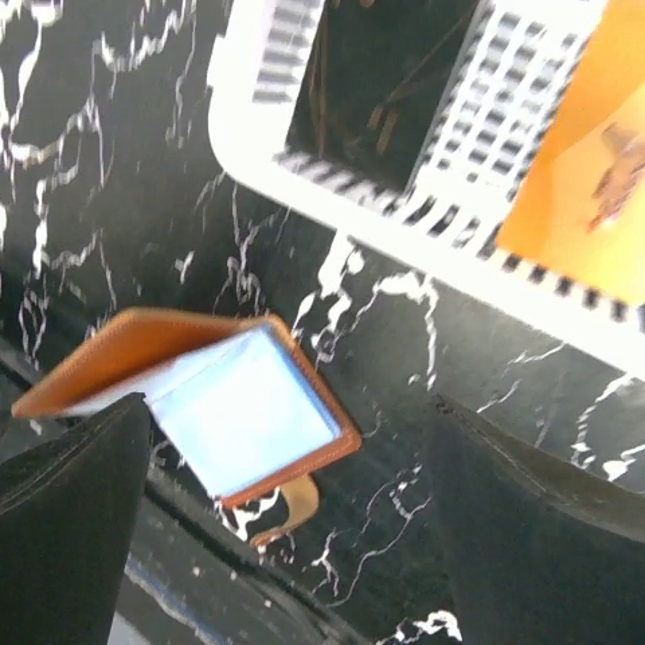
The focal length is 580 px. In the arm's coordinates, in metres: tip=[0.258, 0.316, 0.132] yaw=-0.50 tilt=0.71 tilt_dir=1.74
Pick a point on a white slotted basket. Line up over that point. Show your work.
White slotted basket: at (432, 225)
Where the gripper would land: (414, 292)
Error right in the picture ~ 0.010 m
Error up in the picture ~ 0.033 m
Picture right, in the arm's axes = (cos(yaw), sin(yaw)) = (cos(-0.50), sin(-0.50)) = (0.878, -0.479)
Picture up, in the arm's axes = (-sin(yaw), cos(yaw)) = (0.479, 0.878)
Move = error right * picture right + error up * picture up = 0.010 * (0.878, -0.479) + 0.033 * (0.479, 0.878) = (0.025, 0.024) m
New position = tip + move = (0.258, 0.316) + (0.025, 0.024) = (0.283, 0.340) m
Distance to move = sqrt(0.025**2 + 0.024**2) = 0.035 m
Lined up before moving (within 0.02 m)? 0.035 >= 0.02, so no
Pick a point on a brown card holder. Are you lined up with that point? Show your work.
Brown card holder: at (147, 336)
Where the gripper would land: (414, 292)
Error right in the picture ~ -0.090 m
Error up in the picture ~ -0.013 m
Picture right, in the arm's axes = (cos(yaw), sin(yaw)) = (cos(-0.50), sin(-0.50)) = (0.878, -0.479)
Picture up, in the arm's axes = (-sin(yaw), cos(yaw)) = (0.479, 0.878)
Move = error right * picture right + error up * picture up = -0.090 * (0.878, -0.479) + (-0.013) * (0.479, 0.878) = (-0.085, 0.032) m
New position = tip + move = (0.258, 0.316) + (-0.085, 0.032) = (0.173, 0.348) m
Distance to move = sqrt((-0.085)**2 + 0.032**2) = 0.091 m
Lined up (within 0.02 m)? 0.091 >= 0.02, so no
